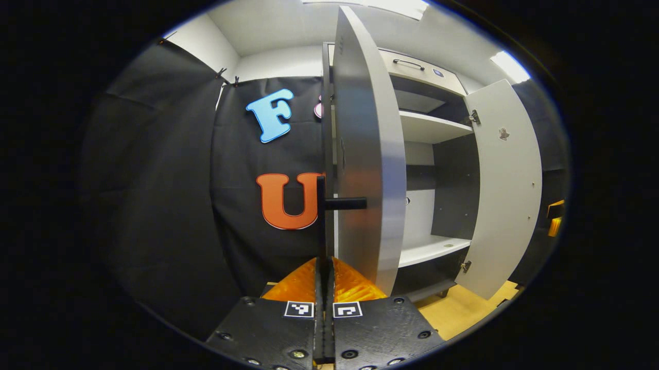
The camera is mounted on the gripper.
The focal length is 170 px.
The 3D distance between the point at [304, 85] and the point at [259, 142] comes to 446 mm.
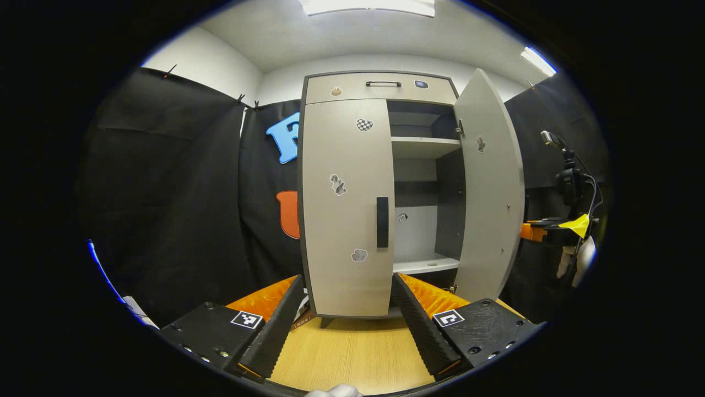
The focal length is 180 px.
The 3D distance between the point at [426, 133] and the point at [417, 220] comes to 448 mm.
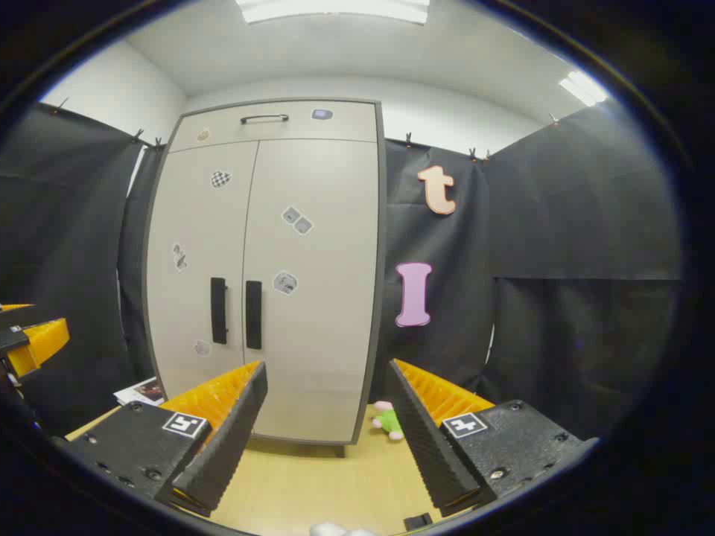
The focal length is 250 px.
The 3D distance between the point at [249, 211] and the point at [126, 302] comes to 1032 mm.
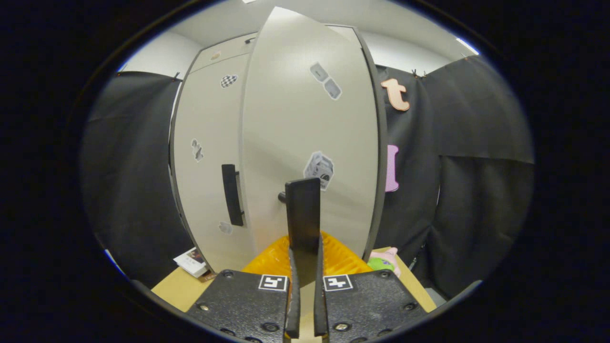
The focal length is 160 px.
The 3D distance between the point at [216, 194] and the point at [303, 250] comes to 283 mm.
